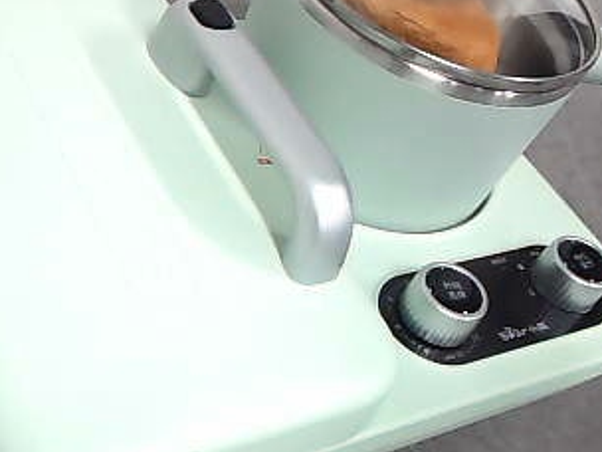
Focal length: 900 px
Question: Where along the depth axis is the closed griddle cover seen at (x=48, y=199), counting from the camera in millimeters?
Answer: around 329 mm

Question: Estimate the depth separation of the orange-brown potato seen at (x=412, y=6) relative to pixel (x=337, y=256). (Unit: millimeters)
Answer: around 85 mm

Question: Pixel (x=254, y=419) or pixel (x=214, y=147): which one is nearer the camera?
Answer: pixel (x=254, y=419)

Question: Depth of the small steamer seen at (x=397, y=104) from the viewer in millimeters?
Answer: around 388 mm

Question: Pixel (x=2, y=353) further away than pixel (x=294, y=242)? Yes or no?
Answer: no

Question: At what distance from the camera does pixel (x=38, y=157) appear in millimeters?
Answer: around 342 mm

